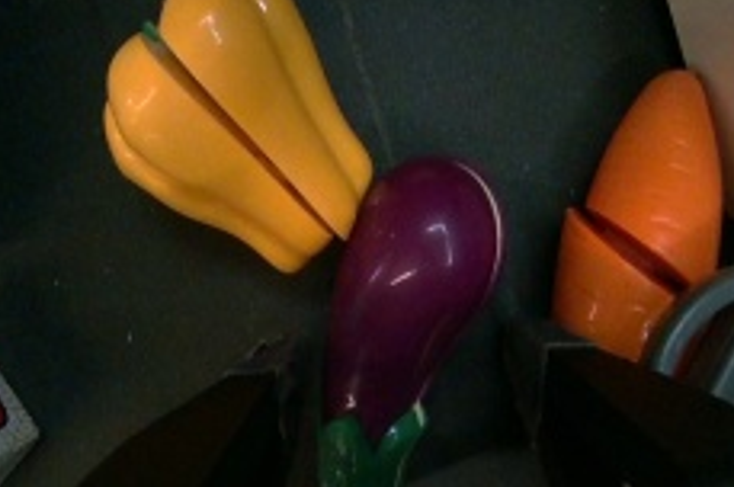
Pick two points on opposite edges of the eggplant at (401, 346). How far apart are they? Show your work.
Physical size ≈ 3.0 cm
Edges: (331, 313), (441, 365)
Size in the image = √((441 − 331)² + (365 − 313)²) = 122 px
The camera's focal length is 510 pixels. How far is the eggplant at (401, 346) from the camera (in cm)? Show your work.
Depth = focal length × physical size ÷ size in the image = 510 × 3.0 ÷ 122 = 12.5 cm
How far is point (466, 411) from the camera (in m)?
0.156
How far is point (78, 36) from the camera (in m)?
0.152
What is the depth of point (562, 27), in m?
0.153
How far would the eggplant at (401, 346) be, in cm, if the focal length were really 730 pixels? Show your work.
Depth = focal length × physical size ÷ size in the image = 730 × 3.0 ÷ 122 = 18.0 cm
